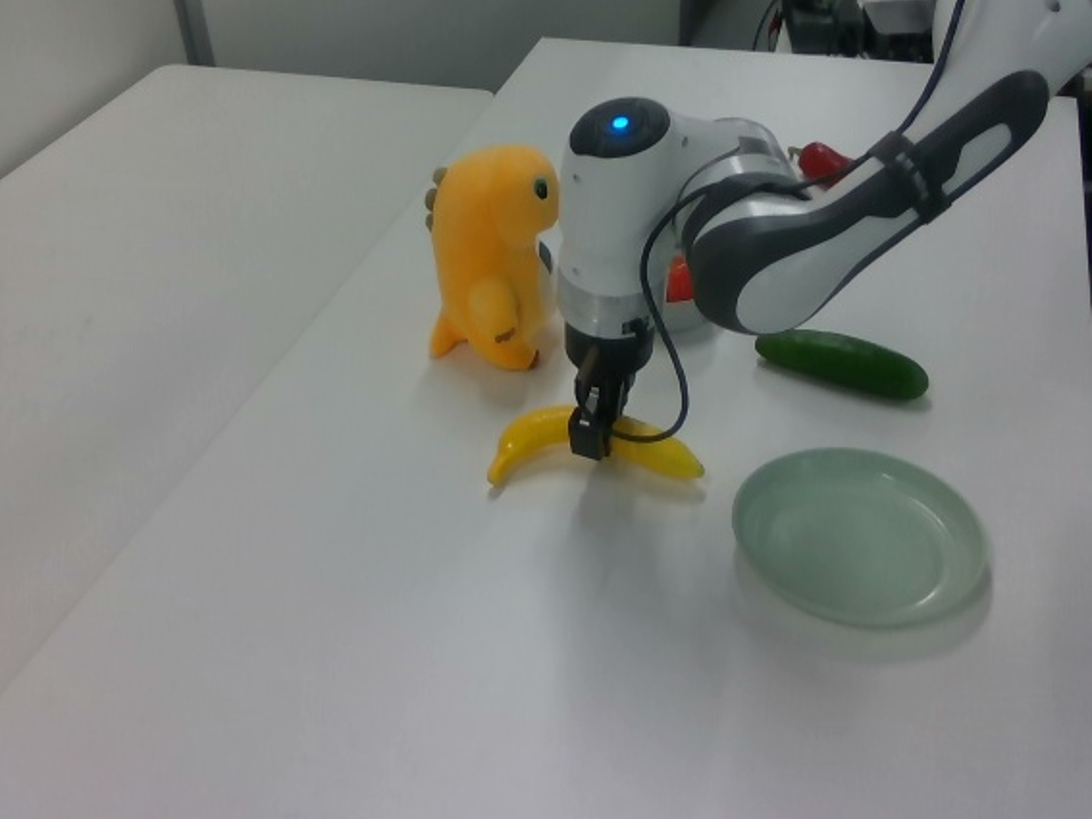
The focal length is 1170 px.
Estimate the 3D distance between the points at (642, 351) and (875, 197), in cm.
24.9
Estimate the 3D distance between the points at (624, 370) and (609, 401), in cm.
5.0
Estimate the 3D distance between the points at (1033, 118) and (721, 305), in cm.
23.3
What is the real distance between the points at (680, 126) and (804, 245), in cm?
12.5
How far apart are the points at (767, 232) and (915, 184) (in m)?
0.10
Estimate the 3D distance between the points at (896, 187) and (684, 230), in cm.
15.0
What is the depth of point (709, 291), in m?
0.81
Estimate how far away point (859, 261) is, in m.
0.80
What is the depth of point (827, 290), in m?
0.80
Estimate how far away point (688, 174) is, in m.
0.85
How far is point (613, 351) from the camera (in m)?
0.94
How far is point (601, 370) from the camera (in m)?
0.96
